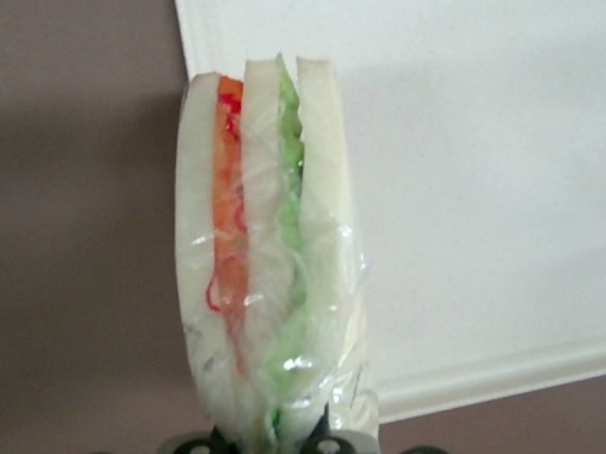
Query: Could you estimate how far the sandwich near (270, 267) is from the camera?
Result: Around 12.5 centimetres
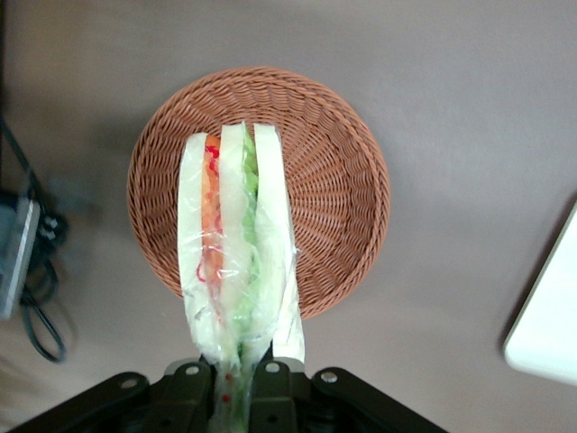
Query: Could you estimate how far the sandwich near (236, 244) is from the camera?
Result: Around 12.9 centimetres
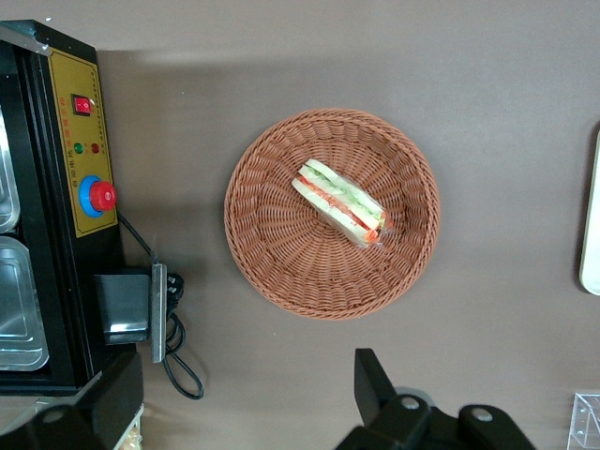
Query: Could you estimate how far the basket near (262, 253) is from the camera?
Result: Around 55.1 centimetres
